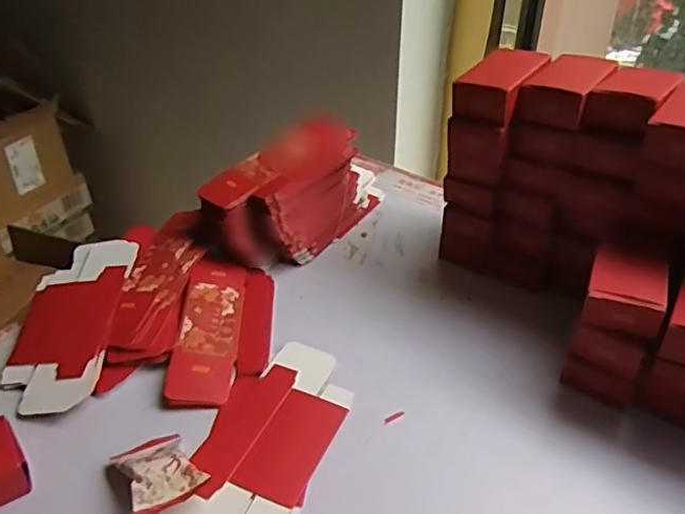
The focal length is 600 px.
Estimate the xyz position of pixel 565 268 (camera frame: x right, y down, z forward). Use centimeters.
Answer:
(20.0, 1.0, 53.6)

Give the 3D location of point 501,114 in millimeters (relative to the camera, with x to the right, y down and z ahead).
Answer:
(133, -118, 498)

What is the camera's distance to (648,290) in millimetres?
428

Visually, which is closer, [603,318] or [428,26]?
[603,318]

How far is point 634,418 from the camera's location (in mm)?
453

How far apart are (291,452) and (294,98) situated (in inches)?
60.82

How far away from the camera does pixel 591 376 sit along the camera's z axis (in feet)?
1.502

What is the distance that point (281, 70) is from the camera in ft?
5.845

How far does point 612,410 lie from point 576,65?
286 mm

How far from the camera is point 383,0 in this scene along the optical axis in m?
1.686

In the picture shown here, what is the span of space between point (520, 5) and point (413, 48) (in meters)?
0.257

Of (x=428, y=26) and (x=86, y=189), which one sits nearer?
(x=428, y=26)

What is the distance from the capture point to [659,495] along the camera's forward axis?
16.02 inches

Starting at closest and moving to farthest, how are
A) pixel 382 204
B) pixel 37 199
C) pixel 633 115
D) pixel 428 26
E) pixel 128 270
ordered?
pixel 633 115 < pixel 128 270 < pixel 382 204 < pixel 428 26 < pixel 37 199

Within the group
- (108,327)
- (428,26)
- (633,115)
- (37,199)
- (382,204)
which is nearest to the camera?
(633,115)

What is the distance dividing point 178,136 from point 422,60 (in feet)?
3.032

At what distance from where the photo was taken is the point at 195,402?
0.471 meters

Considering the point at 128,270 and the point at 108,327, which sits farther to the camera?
the point at 128,270

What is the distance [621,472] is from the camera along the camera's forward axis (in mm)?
423

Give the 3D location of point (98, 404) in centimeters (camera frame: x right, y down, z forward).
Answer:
(-19.3, 11.6, 47.2)

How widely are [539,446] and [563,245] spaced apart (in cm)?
18.3

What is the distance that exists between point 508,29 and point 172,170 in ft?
3.596

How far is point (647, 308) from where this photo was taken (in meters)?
0.418
